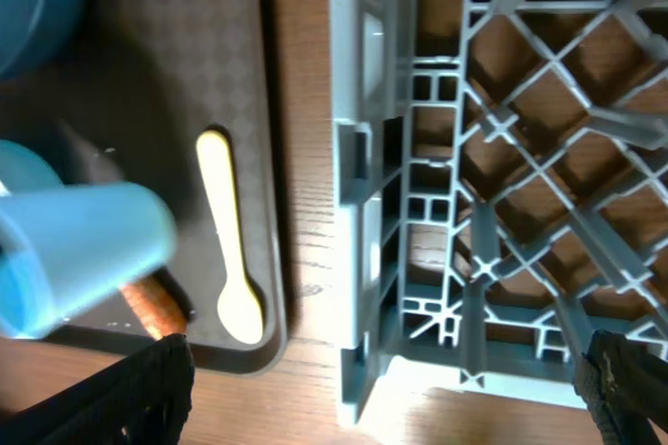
Input: Would the gripper have to move left or right to meet the pale yellow spoon?
Output: left
Input: If I wanted my jaws lined up with the dishwasher rack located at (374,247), how far would I slide sideways?
Output: left: 0.4 centimeters
Input: Along the approach axis, how far is the dishwasher rack ahead of the jaws?
Output: about 8.9 centimeters
